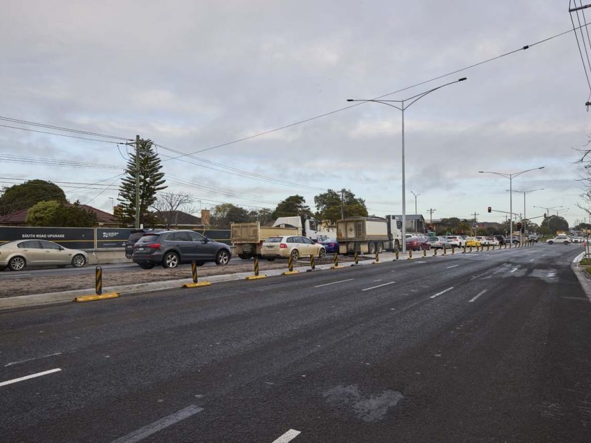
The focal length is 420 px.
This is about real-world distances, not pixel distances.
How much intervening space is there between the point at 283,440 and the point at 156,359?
2867mm

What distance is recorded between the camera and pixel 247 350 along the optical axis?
6.13m

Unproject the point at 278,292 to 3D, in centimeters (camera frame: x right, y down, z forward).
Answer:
(-51, 210, 1223)

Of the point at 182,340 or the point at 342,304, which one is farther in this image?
the point at 342,304

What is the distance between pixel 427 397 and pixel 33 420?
382 cm

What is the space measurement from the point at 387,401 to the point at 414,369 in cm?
119

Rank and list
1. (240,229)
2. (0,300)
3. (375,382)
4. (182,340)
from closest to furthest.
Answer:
(375,382) → (182,340) → (0,300) → (240,229)

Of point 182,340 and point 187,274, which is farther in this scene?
point 187,274

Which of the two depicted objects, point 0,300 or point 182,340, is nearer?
point 182,340

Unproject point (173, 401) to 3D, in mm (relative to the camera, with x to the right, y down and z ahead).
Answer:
(-1233, 1830, 4245)

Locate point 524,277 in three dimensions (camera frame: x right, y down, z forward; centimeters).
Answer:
(957, 234, 1715)

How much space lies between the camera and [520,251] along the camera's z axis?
44.1 metres

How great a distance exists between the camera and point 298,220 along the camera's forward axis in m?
38.7

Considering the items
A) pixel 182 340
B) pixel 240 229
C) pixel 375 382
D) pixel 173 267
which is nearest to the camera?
pixel 375 382

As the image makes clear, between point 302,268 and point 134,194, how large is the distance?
41.7 m

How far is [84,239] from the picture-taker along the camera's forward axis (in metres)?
28.3

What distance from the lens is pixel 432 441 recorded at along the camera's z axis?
347 centimetres

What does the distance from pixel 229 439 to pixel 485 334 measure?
5372 millimetres

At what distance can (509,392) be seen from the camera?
15.0 ft

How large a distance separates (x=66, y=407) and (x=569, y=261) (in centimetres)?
3215

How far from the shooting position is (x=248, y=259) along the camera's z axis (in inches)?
1099

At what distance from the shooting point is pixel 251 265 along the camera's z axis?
21.4m

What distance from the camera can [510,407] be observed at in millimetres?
4183
